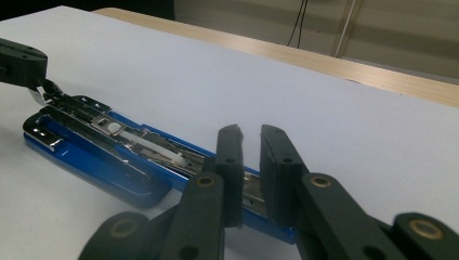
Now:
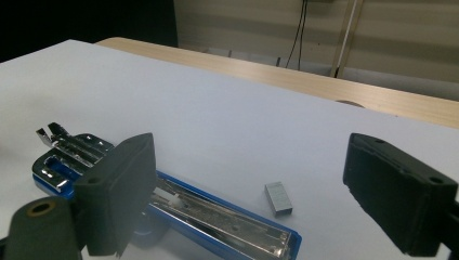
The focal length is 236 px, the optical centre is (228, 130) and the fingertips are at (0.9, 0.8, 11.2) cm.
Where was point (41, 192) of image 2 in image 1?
[32, 151]
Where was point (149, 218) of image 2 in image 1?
[150, 178]
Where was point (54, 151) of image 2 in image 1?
[47, 109]
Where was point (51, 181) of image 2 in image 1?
[44, 140]
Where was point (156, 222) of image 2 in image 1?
[156, 183]
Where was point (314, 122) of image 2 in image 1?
[316, 96]
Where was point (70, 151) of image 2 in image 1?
[65, 109]
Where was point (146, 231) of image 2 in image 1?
[145, 192]
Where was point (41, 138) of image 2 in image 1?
[33, 95]
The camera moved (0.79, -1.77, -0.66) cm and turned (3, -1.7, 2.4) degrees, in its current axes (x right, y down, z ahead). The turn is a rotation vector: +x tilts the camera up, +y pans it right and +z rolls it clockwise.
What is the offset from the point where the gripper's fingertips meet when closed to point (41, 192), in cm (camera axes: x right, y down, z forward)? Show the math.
In image 1: (32, 151)
Lens distortion: small
Without the rotation = (32, 151) rotated by (-3, 1.7, -2.4) degrees = (44, 171)
Shift in y = 171 - 192 = -21 px
Pixels from centre = 171 - 130 = 41 px
Depth = (focal length × move down - pixels from centre × move ahead) / shift = (236 × (-1.77) - 41 × (-0.66)) / (-21) = (-417.72 - (-27.06)) / (-21) = -390.66 / (-21) = 18.6 cm
Right of the camera ≈ -14.9 cm
Down from the camera ≈ 4.9 cm
From the fingertips = (right, down, depth) - fingertips = (-14.9, 4.9, 18.6) - (0.9, 0.8, 11.2) = (-15.8, 4.1, 7.4) cm
If I closed now, would that point be between the fingertips? no
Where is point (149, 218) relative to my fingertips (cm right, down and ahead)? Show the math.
In image 1: (150, 178)
Lens distortion: small
Without the rotation = (150, 178) rotated by (-3, 1.7, -2.4) degrees = (159, 194)
Shift in y = 194 - 218 = -24 px
Pixels from centre = 194 - 130 = 64 px
Depth = (focal length × move down - pixels from centre × move ahead) / shift = (236 × (-1.77) - 64 × (-0.66)) / (-24) = (-417.72 - (-42.24)) / (-24) = -375.48 / (-24) = 15.6 cm
Right of the camera = (x - centre x) × depth / focal length = (149 - 228) × 15.6 / 236 = -5.2 cm
Down from the camera = (y - centre y) × depth / focal length = (218 - 130) × 15.6 / 236 = 5.8 cm
From the fingertips = (right, down, depth) - fingertips = (-5.2, 5.8, 15.6) - (0.9, 0.8, 11.2) = (-6.1, 5.0, 4.4) cm
If I closed now, would that point be between the fingertips? no
